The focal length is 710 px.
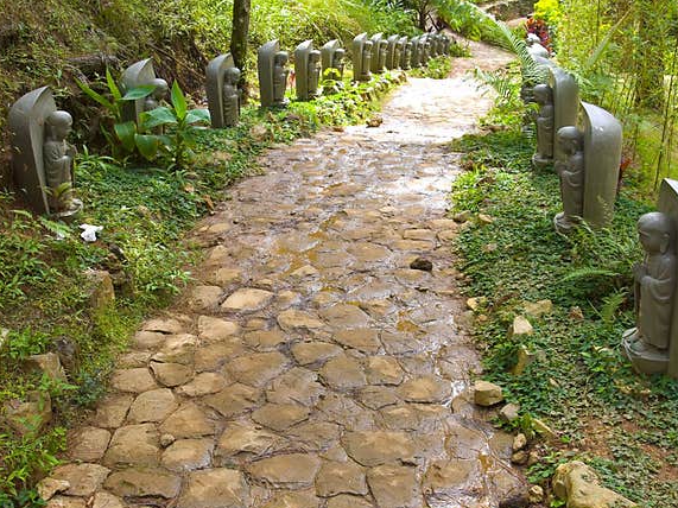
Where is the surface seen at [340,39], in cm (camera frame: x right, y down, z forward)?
(3, -410, 1363)

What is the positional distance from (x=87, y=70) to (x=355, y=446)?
14.9 ft

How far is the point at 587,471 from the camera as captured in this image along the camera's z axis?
10.2 ft

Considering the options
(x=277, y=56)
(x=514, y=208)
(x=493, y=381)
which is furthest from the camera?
(x=277, y=56)

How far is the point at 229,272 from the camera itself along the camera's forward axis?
5.49m

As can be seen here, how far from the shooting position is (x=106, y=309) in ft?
15.0

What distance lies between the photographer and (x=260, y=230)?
6207 mm

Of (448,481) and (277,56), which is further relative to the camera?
(277,56)

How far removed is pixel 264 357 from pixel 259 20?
7269mm

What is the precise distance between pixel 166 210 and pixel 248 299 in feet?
4.63

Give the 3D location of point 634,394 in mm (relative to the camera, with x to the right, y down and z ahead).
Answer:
(1521, 724, 3591)

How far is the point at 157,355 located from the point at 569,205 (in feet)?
9.99

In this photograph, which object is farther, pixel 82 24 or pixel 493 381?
pixel 82 24

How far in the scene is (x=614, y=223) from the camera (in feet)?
17.1

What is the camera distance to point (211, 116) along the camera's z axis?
799 cm

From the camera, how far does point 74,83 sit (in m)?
6.24

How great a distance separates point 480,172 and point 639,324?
3.70 meters

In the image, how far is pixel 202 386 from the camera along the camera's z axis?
13.5 feet

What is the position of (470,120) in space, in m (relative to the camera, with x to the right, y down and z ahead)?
(2.07, -2.10, 11.11)

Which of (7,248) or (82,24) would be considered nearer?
(7,248)

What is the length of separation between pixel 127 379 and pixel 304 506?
1.53 meters

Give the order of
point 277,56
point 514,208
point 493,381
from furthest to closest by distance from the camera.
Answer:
point 277,56, point 514,208, point 493,381

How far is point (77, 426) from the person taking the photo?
3.75 m
